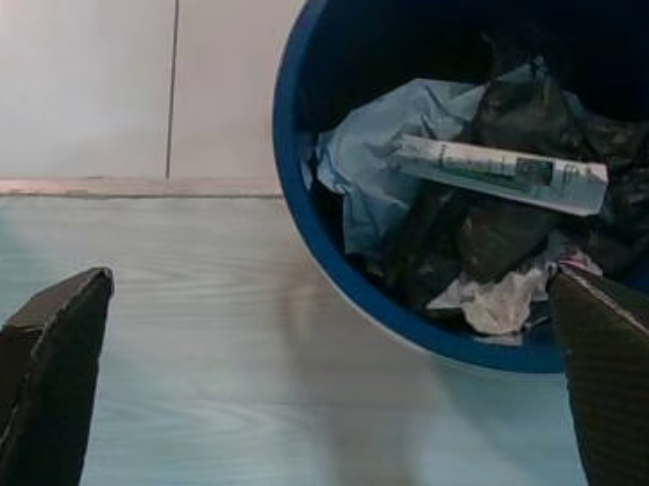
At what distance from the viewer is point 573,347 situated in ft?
0.355

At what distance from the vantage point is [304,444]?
678 mm

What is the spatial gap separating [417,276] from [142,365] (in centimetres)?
29.3

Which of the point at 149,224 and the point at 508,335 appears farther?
the point at 149,224

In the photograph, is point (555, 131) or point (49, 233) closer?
point (555, 131)

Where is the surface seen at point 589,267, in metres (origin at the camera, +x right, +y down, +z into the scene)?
(0.188, 0.016, 0.539)

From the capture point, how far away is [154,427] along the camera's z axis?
0.681 m

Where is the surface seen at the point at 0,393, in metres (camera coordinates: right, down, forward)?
(-0.035, 0.016, 0.074)

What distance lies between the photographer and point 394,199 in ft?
1.816

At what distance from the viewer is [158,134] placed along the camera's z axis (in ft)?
2.374

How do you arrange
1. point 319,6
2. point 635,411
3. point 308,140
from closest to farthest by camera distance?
point 635,411 < point 319,6 < point 308,140

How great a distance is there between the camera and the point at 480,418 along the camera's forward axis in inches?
26.72

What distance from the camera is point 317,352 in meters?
0.689

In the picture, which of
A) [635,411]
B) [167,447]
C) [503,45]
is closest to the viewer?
[635,411]

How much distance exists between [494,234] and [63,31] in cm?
50.4

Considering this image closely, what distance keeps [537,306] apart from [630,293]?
0.468m

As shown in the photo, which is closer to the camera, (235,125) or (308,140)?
(308,140)

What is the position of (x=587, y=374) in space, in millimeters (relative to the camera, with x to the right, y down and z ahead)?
(35, 18, 103)

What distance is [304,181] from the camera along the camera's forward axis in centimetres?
43.6

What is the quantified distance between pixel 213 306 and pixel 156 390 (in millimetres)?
97

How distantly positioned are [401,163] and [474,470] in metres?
0.304

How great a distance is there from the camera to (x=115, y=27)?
2.430 feet

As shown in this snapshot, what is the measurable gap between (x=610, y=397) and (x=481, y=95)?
0.470 metres
